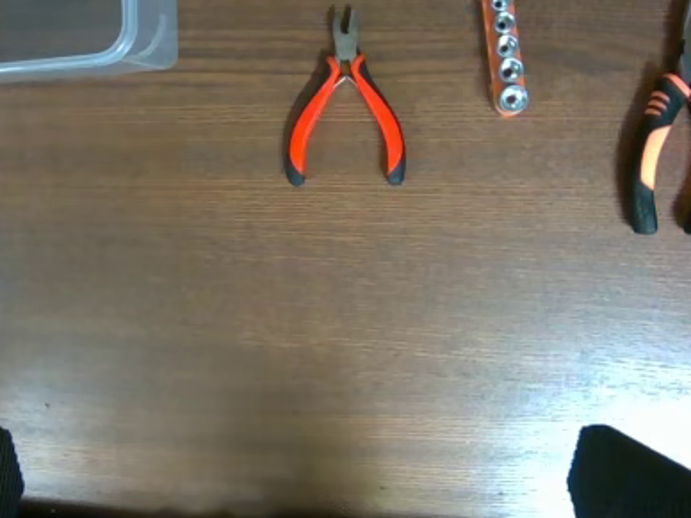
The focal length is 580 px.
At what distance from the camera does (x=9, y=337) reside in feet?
1.356

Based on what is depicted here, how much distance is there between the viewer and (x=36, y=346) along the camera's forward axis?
1.355 feet

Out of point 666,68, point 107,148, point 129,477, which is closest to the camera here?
point 666,68

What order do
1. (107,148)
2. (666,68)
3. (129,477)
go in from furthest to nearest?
1. (129,477)
2. (107,148)
3. (666,68)

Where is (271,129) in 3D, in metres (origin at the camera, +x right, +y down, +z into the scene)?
(-0.049, -0.086, 0.376)

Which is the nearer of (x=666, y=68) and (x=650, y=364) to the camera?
(x=666, y=68)

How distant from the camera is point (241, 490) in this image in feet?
1.382

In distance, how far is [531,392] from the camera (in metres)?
0.395

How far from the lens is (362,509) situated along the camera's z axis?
0.417m

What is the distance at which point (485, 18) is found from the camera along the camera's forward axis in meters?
0.351

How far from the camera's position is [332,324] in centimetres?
39.6

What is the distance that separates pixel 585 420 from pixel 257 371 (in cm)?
21.9

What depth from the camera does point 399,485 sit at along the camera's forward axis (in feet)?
1.352

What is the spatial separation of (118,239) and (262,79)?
150mm

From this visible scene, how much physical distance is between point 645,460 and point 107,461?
1.398 feet

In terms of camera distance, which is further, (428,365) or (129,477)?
(129,477)

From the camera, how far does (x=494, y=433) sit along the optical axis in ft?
1.316

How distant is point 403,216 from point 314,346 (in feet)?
0.351

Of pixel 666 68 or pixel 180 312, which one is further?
pixel 180 312

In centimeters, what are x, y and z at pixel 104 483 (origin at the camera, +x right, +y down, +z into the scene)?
(-18.5, 17.2, 42.8)

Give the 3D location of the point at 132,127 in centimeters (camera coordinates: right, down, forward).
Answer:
(-14.6, -9.0, 38.1)

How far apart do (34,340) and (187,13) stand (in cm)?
26.2

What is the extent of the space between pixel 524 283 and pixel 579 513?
29.5 centimetres
